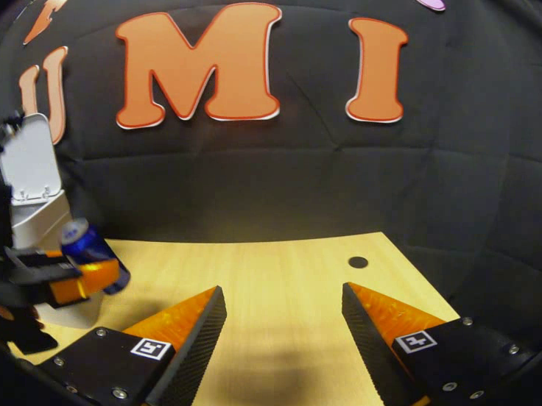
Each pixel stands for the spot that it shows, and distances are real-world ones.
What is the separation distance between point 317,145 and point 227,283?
0.465 m

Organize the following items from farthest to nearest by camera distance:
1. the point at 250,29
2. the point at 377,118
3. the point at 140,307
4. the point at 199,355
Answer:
1. the point at 377,118
2. the point at 140,307
3. the point at 250,29
4. the point at 199,355

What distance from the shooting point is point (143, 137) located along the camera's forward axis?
508 mm

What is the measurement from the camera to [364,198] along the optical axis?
674 mm

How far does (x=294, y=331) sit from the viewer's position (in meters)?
0.419

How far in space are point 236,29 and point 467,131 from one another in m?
0.773

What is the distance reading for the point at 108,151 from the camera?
502mm

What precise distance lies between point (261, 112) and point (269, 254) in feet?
1.508

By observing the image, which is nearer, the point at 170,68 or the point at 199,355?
the point at 199,355

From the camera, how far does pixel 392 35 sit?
1.267 ft

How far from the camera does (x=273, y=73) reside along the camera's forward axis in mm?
452

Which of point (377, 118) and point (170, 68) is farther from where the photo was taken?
point (377, 118)

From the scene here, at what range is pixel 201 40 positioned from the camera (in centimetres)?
38.5

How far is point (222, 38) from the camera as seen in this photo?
1.276 feet

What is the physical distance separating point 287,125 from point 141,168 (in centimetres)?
40.4

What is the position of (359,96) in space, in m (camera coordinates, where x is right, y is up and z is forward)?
(0.218, 0.293, 0.490)

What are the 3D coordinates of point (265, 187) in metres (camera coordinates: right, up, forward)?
(-0.015, 0.046, 0.629)

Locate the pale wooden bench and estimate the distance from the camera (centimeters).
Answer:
(281, 270), 62.5 centimeters
